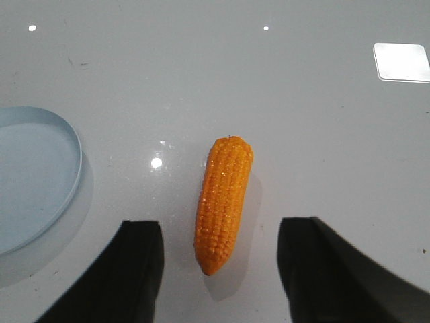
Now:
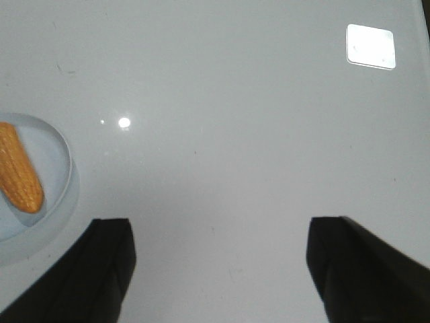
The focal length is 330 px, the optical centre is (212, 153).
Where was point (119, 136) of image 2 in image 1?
[139, 125]
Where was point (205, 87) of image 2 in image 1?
[237, 65]
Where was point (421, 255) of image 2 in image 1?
out of view
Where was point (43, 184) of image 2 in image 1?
[51, 185]
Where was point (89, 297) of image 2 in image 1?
on the gripper
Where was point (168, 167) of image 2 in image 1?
[199, 156]
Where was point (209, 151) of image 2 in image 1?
[248, 134]
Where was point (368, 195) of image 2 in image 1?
out of view
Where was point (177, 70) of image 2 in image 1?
[203, 51]
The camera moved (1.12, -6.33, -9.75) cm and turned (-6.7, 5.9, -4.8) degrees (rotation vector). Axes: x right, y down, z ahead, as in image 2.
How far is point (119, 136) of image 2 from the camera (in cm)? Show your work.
Match in image 1: (139, 125)
Lens distortion: small
Without the rotation = (139, 125) rotated by (6.7, -5.9, 4.8) degrees = (105, 76)
Shift in y = 76 - 136 = -60 px
Pixels from centre = 76 - 153 = -77 px
Depth = (focal length * move down - pixels from centre * move ahead) / shift = (330 * (-6.33) - (-77) * (-9.75)) / (-60) = (-2088.9 - 750.75) / (-60) = -2839.65 / (-60) = 47.3 cm
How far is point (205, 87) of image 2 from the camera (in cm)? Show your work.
Match in image 1: (237, 65)
Lens distortion: small
Without the rotation = (237, 65) rotated by (6.7, -5.9, 4.8) degrees = (212, 24)
Shift in y = 24 - 87 = -63 px
Pixels from centre = 24 - 153 = -129 px
Depth = (focal length * move down - pixels from centre * move ahead) / shift = (330 * (-6.33) - (-129) * (-9.75)) / (-63) = (-2088.9 - 1257.75) / (-63) = -3346.65 / (-63) = 53.1 cm
